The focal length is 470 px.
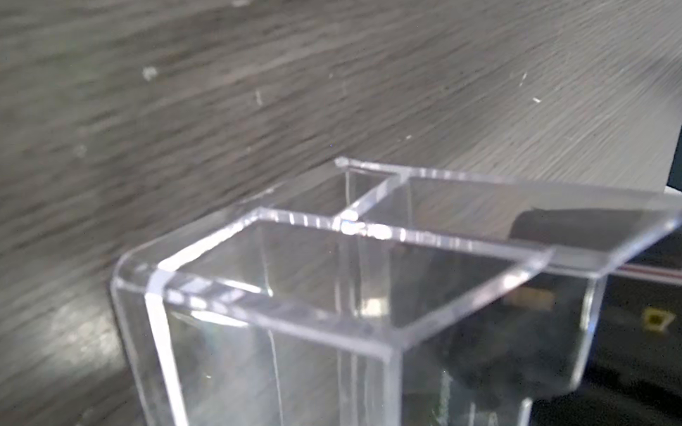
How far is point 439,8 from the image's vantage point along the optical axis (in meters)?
0.13

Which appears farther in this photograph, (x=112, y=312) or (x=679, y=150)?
(x=679, y=150)

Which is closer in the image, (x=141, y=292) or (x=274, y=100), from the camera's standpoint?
(x=141, y=292)

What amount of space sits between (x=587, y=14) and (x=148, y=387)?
21.2 centimetres

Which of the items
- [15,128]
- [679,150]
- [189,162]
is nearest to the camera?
[15,128]

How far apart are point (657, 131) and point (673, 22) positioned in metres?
0.07

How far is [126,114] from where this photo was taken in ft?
0.23

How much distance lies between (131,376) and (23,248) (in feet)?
0.10

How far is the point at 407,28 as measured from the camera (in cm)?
12.1

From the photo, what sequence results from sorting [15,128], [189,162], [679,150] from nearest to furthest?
[15,128]
[189,162]
[679,150]

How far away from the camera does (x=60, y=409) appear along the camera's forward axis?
0.234 feet

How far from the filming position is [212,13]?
0.08 meters

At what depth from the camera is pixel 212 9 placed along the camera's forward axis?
3.07 inches

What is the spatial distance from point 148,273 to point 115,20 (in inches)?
1.46

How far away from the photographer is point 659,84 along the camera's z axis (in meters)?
0.35

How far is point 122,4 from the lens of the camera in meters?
0.07

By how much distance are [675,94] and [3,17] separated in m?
0.44

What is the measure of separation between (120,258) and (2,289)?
0.061 feet

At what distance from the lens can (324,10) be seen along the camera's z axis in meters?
0.10

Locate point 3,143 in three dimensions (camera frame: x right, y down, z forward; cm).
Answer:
(-4.6, -0.9, 5.7)

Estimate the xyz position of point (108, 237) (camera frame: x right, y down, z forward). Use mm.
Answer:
(-38, 4, 72)

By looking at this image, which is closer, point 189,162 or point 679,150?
point 189,162

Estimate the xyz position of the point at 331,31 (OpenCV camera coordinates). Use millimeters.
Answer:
(-3, -35, 101)
